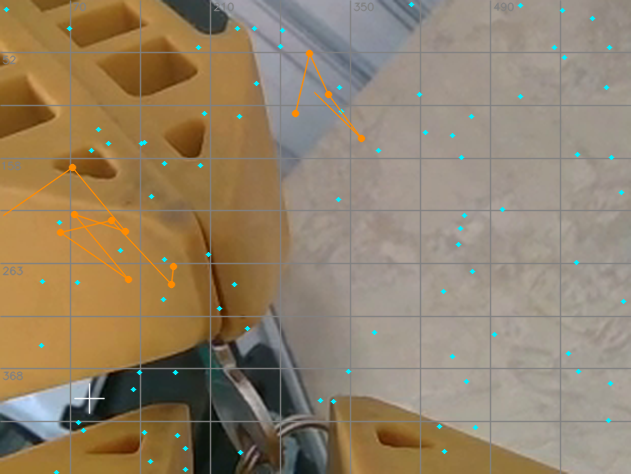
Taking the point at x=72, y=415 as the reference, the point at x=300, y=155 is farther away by 14.3 inches.
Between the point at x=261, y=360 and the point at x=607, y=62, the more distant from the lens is the point at x=261, y=360.
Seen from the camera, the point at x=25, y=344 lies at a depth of 3.4 inches.
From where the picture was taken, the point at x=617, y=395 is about 15.6 inches away.
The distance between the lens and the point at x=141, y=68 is 3.8 inches.
